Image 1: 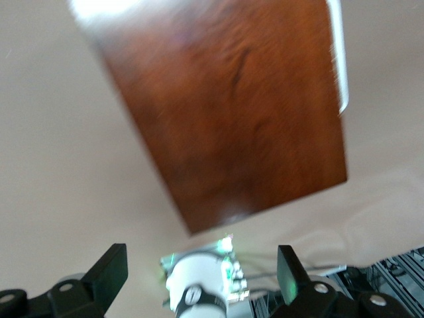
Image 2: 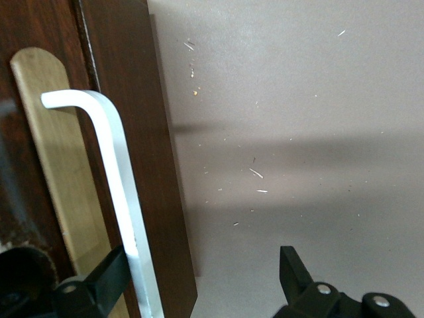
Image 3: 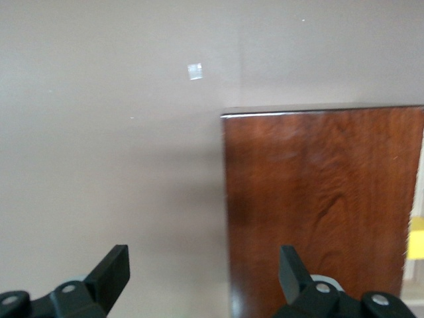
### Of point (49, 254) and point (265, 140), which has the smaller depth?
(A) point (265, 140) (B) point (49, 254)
A

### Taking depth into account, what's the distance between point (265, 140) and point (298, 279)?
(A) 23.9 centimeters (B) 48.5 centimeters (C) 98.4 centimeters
A

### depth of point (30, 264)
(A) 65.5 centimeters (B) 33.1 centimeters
A

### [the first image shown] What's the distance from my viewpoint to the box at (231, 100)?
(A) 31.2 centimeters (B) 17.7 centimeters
A

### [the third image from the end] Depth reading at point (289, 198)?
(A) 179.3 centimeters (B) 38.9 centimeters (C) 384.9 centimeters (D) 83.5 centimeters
B

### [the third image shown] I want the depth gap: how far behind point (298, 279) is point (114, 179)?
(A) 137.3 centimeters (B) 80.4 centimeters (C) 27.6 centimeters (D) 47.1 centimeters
D

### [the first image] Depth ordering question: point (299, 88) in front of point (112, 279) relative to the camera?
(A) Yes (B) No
B

